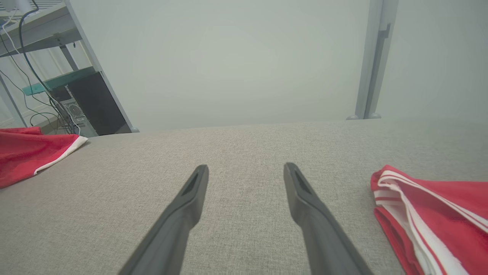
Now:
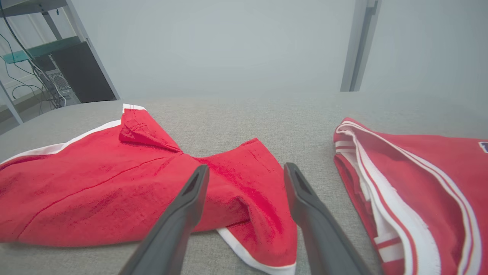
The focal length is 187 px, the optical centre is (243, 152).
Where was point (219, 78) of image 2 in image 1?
[230, 104]
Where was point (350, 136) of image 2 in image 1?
[397, 192]
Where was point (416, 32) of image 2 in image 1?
[431, 53]
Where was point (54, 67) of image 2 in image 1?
[69, 97]
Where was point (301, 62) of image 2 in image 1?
[313, 87]
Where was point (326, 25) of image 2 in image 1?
[337, 50]
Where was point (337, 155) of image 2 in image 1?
[378, 208]
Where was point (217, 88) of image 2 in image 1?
[228, 114]
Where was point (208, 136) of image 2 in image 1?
[228, 180]
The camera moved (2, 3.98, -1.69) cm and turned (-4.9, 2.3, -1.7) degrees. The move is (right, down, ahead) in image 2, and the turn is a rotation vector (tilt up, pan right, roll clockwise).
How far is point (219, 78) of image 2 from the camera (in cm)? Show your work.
Same point in image 1: (230, 104)
Lens distortion: small
With the camera's turn undone = (230, 104) rotated by (4.9, -2.3, 1.7) degrees = (224, 86)
Parallax in y = 86 - 78 = 8 px, too small to triangulate
Depth by eye ≈ 72.8 cm
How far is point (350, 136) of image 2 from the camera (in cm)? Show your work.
Same point in image 1: (397, 192)
Lens distortion: small
With the camera's turn undone = (397, 192) rotated by (4.9, -2.3, 1.7) degrees = (382, 179)
Parallax in y = 179 - 136 = 43 px
Pixels from centre = 179 - 152 = 27 px
Depth = (focal length · move down - pixels from centre · move ahead) / parallax = (187 · 3.98 - 27 · (-1.69)) / 43 = (744.26 - (-45.63)) / 43 = 789.89 / 43 = 18.4 cm
